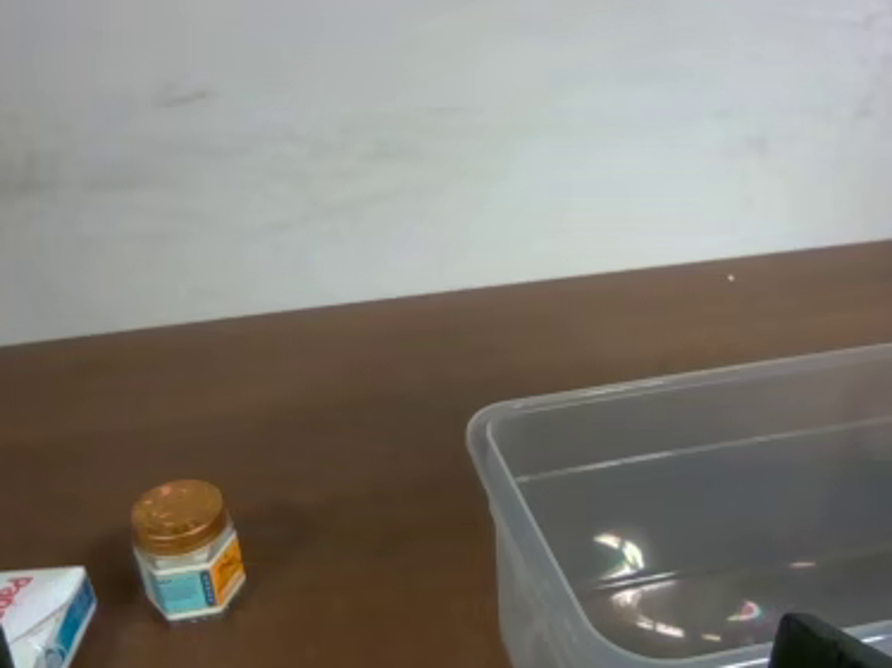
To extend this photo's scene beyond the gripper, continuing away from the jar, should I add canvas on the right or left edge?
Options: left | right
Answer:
right
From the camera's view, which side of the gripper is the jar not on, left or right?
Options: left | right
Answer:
right
